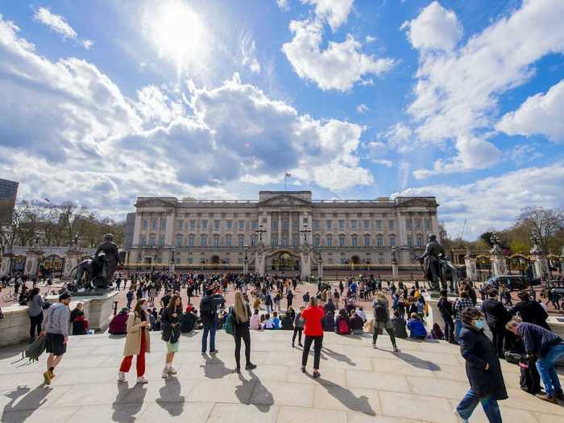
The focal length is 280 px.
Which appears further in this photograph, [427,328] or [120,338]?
[427,328]

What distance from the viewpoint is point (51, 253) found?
161 ft

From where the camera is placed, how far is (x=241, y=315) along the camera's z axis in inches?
246

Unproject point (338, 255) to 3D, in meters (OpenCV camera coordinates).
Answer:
(13.82, 10.59, 68.88)

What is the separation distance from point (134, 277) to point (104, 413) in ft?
122

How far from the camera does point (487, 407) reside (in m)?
3.96

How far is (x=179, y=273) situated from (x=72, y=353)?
4395 cm

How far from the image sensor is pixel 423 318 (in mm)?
15578

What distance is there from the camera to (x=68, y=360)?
23.0 ft

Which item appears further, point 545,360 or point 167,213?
point 167,213

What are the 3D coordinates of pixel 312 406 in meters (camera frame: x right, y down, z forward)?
(0.52, 3.39, 4.92)

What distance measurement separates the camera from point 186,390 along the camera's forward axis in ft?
17.9

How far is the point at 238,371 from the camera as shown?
634cm

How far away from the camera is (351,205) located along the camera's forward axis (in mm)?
71875

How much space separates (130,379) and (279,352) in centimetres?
363

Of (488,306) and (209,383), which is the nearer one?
(209,383)

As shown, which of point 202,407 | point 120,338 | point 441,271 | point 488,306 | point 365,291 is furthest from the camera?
point 365,291

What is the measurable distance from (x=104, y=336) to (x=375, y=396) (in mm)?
8303

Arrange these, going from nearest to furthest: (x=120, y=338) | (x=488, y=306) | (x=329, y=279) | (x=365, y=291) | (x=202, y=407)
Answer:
(x=202, y=407) < (x=488, y=306) < (x=120, y=338) < (x=365, y=291) < (x=329, y=279)

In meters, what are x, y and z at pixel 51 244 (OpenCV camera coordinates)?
(-56.57, 8.10, 69.38)

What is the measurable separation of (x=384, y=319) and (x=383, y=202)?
225 ft

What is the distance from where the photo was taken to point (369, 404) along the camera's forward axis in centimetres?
504

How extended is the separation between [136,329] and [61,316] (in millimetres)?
1594
